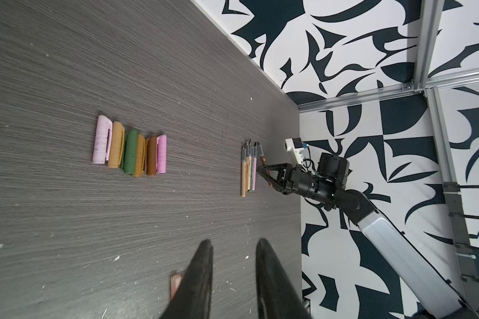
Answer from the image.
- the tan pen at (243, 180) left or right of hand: right
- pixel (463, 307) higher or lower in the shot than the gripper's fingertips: lower
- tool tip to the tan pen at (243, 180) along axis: 34.7 centimetres
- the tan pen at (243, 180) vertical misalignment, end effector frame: down by 23.5 centimetres
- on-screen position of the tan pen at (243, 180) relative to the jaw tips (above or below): above
